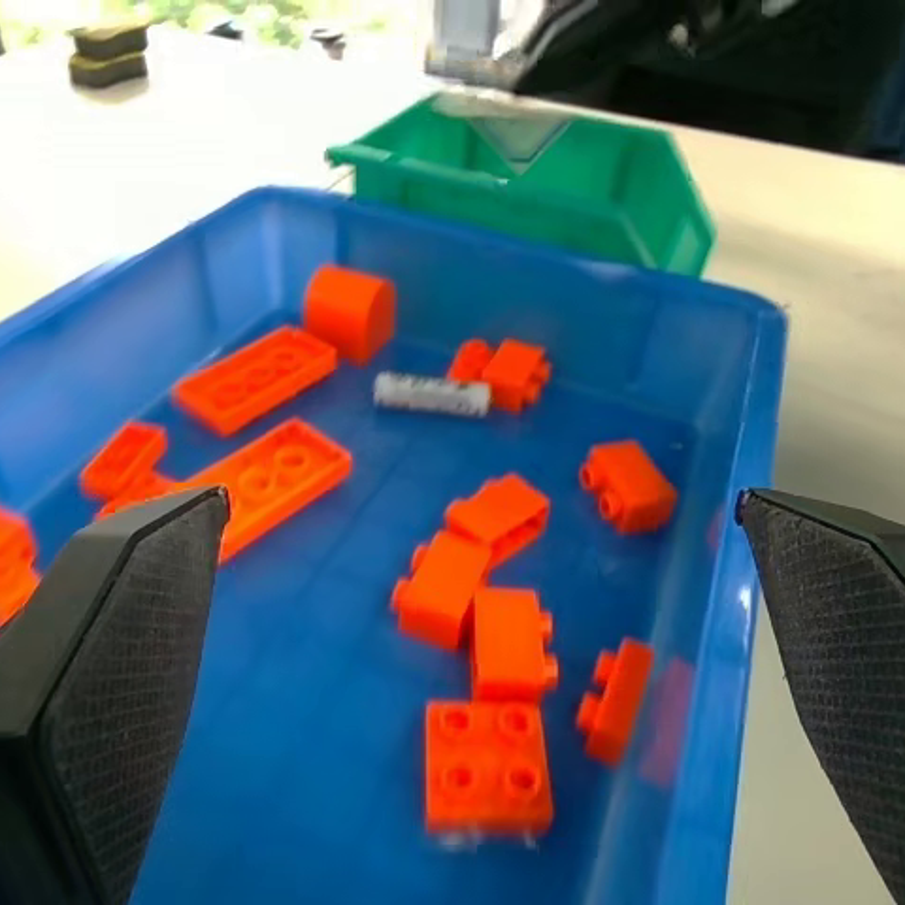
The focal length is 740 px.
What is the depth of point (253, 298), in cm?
33.9
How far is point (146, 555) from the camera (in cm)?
7.5
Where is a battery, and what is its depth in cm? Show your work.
Position in the image: (432, 391)
Endpoints: (373, 388), (489, 400)
Size in the image = √((489 - 373)² + (400 - 388)²) = 117 px
Actual size ≈ 4.6 cm
Depth = focal length × actual size / size in the image = 740 × 4.6 / 117 = 29.1 cm
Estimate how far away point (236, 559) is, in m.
0.24
